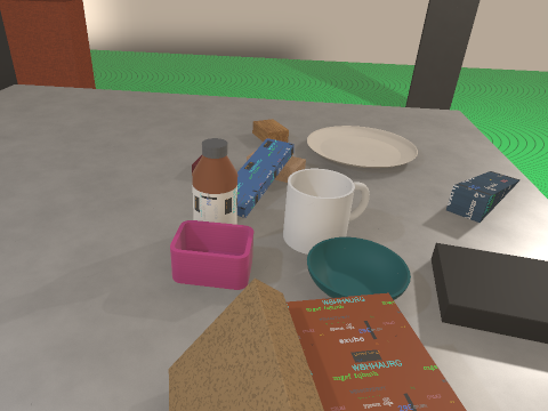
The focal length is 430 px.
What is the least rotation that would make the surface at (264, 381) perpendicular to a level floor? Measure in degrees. around 37°
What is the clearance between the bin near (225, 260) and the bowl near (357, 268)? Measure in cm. around 6.2 cm
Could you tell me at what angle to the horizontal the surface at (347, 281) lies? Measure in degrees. around 0°
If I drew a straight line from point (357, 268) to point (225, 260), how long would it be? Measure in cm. around 16.1 cm
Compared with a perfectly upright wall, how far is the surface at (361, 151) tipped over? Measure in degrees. around 90°
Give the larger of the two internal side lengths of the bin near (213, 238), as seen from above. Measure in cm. around 7.7 cm
